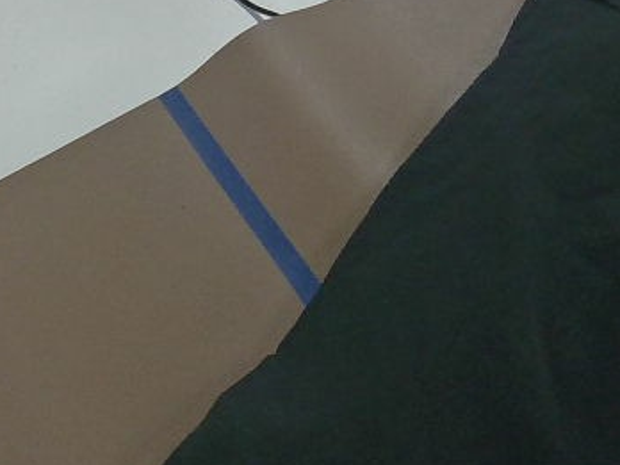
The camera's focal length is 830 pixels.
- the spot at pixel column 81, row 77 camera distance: 51.8 cm
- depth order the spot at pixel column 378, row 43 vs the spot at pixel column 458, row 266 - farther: the spot at pixel column 378, row 43
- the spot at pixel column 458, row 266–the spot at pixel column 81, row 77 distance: 29.9 cm
